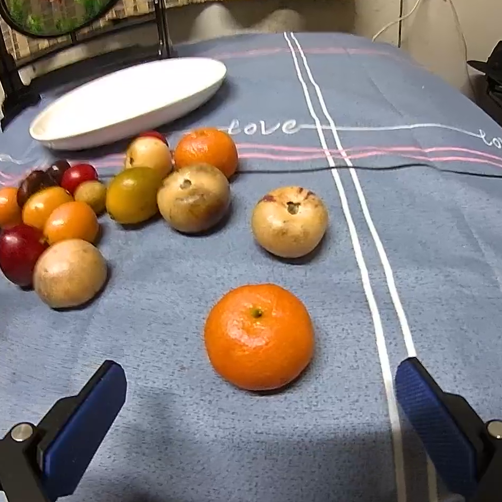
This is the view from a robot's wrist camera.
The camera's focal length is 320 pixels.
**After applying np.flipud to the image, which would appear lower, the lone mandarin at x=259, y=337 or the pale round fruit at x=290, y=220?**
The pale round fruit

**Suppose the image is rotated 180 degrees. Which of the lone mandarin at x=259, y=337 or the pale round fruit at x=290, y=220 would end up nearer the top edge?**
The lone mandarin

